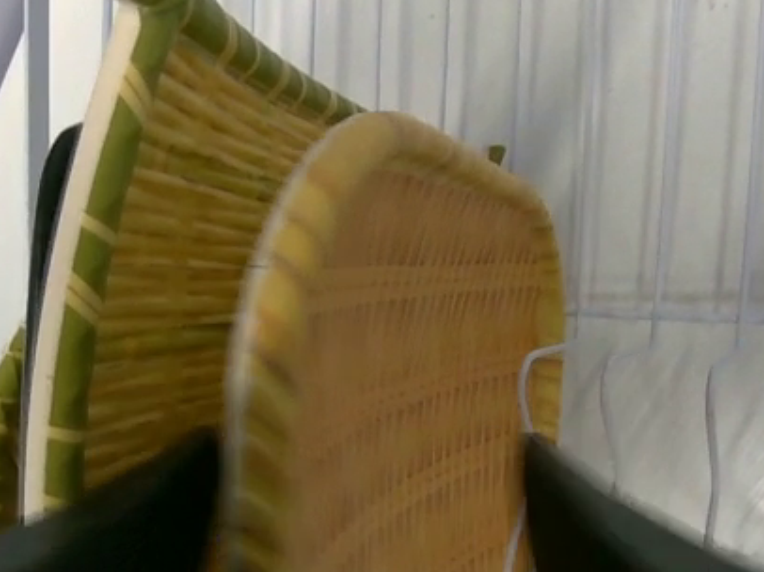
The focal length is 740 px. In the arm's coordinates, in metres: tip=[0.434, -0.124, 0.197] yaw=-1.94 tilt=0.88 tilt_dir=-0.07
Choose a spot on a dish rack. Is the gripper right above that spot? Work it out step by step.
Dish rack: pixel (746, 113)
Where the gripper would land: (470, 401)
Gap right in the picture ≈ 0.087 m
Gap up in the picture ≈ 0.109 m
Picture right, in the arm's axes = (cos(yaw), sin(yaw)) = (cos(-1.94), sin(-1.94)) = (-0.361, -0.933)
Picture up, in the arm's axes = (-sin(yaw), cos(yaw)) = (0.933, -0.361)
Move = gap right × picture right + gap up × picture up = 0.087 × (-0.361, -0.933) + 0.109 × (0.933, -0.361) = (0.070, -0.121) m
Target = tip + move = (0.434, -0.124) + (0.070, -0.121) = (0.504, -0.245) m
Distance to move = √(0.070² + (-0.121)²) = 0.140 m
Lined up (within 0.02 m)? 0.140 ≥ 0.02, so no
